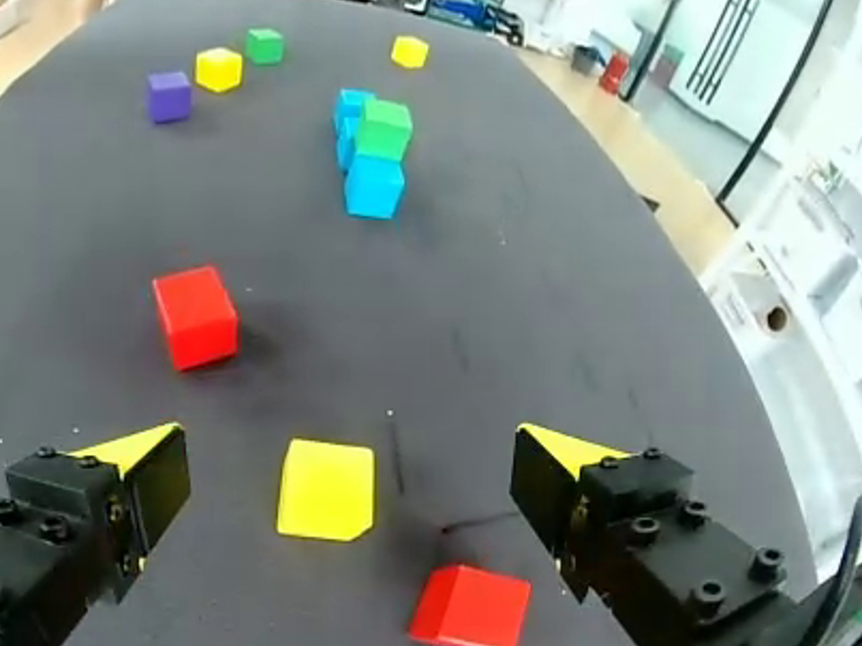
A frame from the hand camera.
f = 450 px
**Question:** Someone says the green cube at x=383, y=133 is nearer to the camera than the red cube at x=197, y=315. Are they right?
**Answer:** No.

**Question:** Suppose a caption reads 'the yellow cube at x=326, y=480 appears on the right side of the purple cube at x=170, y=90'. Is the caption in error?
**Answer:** No.

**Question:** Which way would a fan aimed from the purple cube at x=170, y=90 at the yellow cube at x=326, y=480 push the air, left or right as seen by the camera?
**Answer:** Right.

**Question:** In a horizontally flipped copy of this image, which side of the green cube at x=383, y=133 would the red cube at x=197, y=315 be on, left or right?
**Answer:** Right.

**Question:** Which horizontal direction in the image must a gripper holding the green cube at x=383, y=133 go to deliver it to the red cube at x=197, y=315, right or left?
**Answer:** Left.

